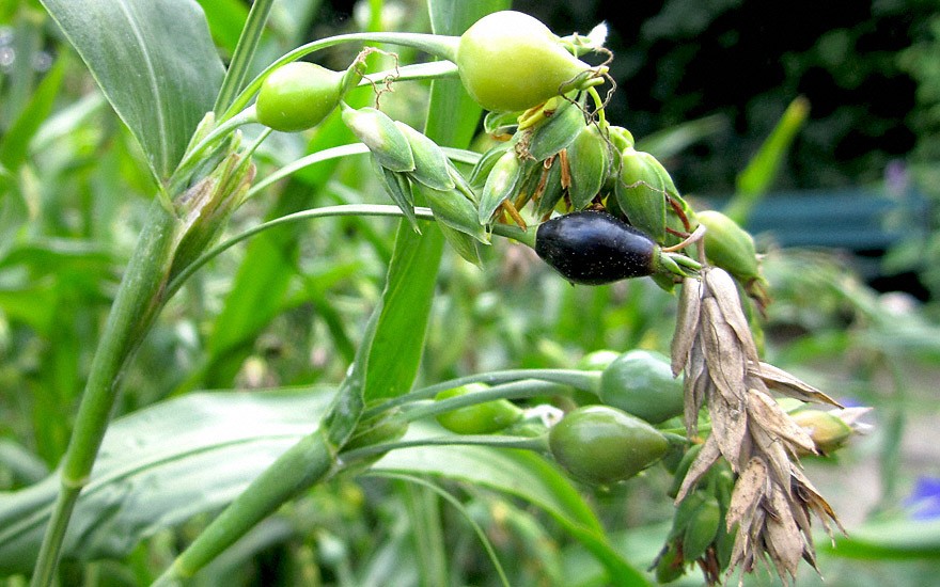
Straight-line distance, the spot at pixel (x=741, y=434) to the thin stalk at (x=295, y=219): 4 cm.
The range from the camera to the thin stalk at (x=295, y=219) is 11 cm.
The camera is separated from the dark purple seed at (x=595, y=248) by 10 cm.
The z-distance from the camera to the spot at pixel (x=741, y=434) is 10 cm.
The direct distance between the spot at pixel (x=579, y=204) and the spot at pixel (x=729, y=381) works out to 2 cm.
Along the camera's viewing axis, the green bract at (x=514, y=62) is 9 cm out.
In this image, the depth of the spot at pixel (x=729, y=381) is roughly 10 cm.
